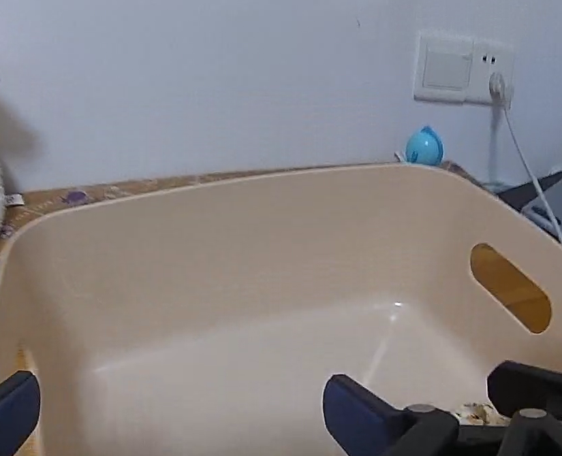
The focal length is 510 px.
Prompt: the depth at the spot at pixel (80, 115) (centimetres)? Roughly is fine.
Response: The spot at pixel (80, 115) has a depth from the camera of 49 cm.

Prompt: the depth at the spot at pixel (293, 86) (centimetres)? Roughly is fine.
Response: The spot at pixel (293, 86) has a depth from the camera of 56 cm.

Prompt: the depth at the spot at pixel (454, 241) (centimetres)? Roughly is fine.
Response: The spot at pixel (454, 241) has a depth from the camera of 34 cm.

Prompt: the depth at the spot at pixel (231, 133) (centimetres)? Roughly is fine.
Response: The spot at pixel (231, 133) has a depth from the camera of 56 cm.

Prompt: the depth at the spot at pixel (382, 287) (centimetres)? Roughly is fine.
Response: The spot at pixel (382, 287) has a depth from the camera of 37 cm.

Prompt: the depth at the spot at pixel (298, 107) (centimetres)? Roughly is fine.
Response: The spot at pixel (298, 107) has a depth from the camera of 57 cm.

